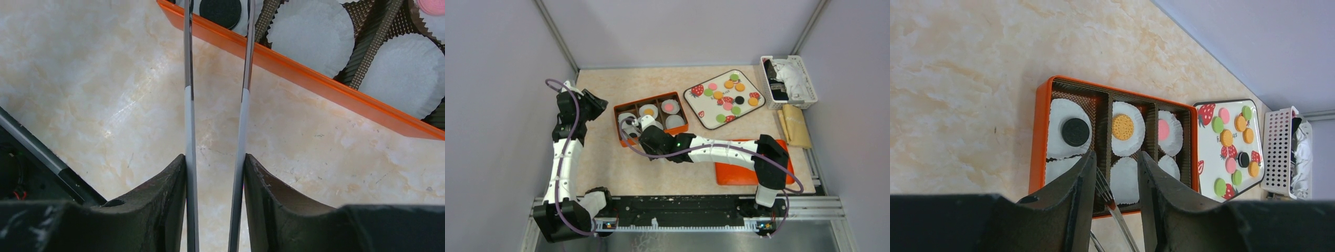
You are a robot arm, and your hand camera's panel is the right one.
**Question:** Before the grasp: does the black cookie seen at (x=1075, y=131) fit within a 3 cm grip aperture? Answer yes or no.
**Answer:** no

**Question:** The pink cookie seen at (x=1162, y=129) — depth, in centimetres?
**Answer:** Close to 48.4 cm.

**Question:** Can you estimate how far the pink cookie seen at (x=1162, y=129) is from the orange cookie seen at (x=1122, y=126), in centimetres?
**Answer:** It comes to 11.0 cm.

